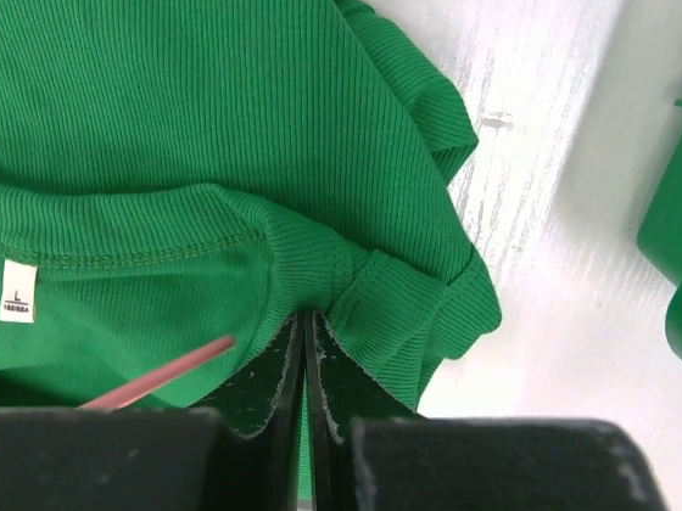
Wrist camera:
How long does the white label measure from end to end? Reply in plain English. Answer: around 1.7 centimetres
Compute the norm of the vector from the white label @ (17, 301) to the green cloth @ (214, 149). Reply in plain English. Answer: Close to 7.5 centimetres.
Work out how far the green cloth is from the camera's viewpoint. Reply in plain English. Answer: Looks like 13.4 centimetres.
